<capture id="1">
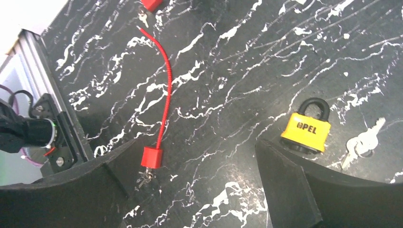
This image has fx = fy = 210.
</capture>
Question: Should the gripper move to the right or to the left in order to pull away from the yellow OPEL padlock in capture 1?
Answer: Left

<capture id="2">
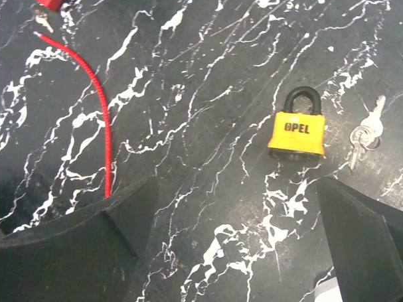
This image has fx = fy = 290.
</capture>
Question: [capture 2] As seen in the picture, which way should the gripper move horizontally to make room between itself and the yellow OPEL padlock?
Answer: Left

